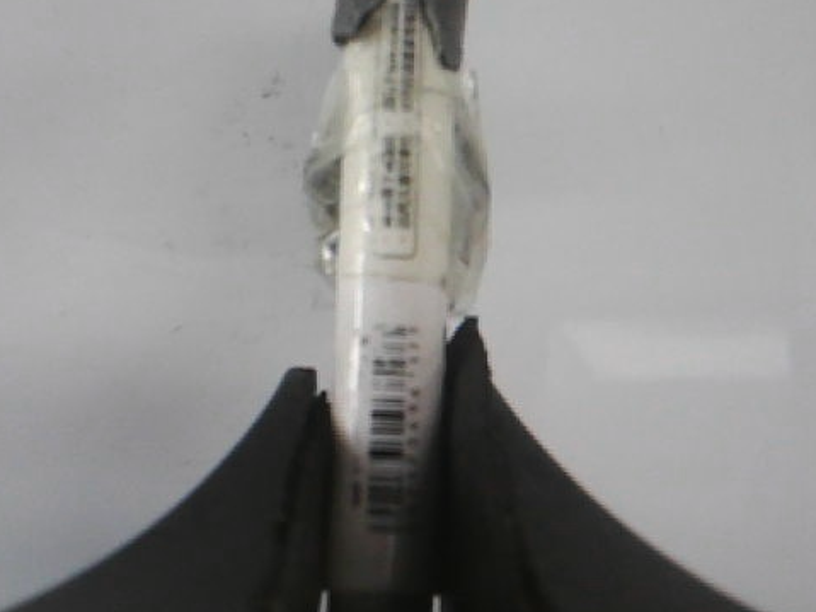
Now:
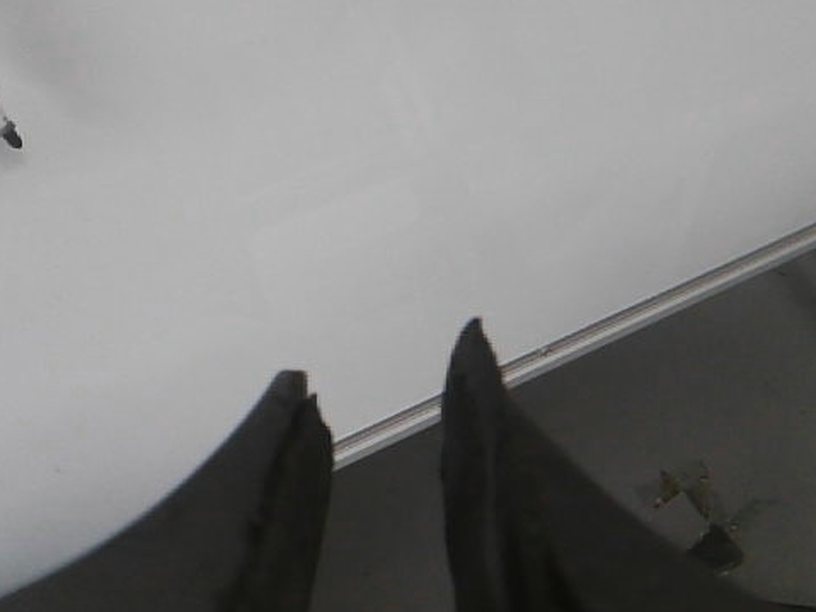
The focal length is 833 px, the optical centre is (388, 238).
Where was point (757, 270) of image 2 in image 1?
out of view
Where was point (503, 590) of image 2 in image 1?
on the gripper
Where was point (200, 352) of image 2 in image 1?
hidden
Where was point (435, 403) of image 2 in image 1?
out of view
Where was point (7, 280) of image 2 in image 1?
hidden
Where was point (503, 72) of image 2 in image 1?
out of view
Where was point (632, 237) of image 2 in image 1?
out of view
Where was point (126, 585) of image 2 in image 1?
on the gripper
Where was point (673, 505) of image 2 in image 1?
out of view
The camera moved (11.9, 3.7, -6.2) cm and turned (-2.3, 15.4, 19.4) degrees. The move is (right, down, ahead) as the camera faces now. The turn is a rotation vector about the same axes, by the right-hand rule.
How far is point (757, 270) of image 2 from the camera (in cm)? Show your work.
In image 1: out of view, so can't triangulate
Depth ≈ 48.4 cm
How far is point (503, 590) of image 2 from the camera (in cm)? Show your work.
In image 1: it moves with the camera, so can't triangulate
Depth ≈ 8.1 cm
